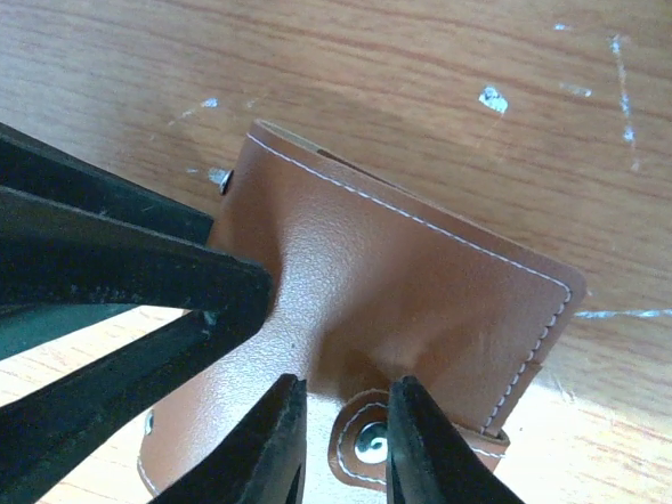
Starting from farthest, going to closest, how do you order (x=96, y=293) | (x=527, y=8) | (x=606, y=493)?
(x=606, y=493) > (x=527, y=8) > (x=96, y=293)

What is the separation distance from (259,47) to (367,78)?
0.03m

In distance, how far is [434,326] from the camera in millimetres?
93

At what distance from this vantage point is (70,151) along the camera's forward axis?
12.5cm

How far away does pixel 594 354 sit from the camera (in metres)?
0.10

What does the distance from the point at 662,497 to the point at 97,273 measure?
131 millimetres

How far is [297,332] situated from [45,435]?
0.05 m

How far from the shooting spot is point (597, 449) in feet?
0.35

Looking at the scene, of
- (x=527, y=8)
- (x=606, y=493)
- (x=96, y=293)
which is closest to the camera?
(x=96, y=293)

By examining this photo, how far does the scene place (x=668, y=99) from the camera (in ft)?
0.28

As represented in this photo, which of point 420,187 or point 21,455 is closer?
point 21,455

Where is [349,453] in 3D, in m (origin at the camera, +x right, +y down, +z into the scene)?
(0.003, 0.044, 0.098)

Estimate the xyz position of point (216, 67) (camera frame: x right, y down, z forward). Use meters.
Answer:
(-0.029, -0.045, 0.108)

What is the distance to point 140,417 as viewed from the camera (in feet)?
0.47

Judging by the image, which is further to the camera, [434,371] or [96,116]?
[96,116]

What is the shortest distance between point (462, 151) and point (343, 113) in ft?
0.09

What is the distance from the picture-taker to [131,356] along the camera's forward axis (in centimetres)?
8.4

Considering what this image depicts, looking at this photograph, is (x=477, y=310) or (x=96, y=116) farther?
(x=96, y=116)

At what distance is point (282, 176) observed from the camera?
0.09 metres

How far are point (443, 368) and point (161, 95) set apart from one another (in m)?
0.10

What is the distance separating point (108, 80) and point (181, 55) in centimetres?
2.3

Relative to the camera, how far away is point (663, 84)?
0.09 metres

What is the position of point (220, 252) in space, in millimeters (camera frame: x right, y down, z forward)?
(-23, 0, 89)
